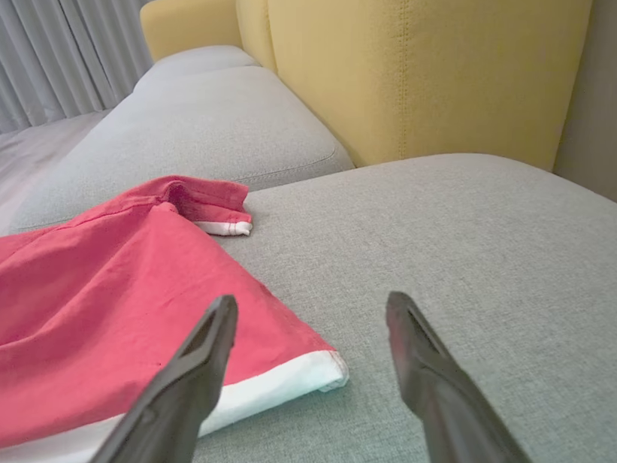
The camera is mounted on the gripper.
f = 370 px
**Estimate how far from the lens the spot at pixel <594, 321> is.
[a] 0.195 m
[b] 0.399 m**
a

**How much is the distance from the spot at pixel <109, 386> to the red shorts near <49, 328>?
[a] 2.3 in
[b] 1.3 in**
a

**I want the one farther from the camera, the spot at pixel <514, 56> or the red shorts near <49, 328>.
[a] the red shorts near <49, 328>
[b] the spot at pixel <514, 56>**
b

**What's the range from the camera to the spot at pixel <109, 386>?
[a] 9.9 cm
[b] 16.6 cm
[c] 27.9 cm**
b

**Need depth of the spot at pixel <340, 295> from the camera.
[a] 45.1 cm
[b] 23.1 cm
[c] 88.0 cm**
b

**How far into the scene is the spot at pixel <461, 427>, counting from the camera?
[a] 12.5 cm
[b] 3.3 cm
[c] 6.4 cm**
c

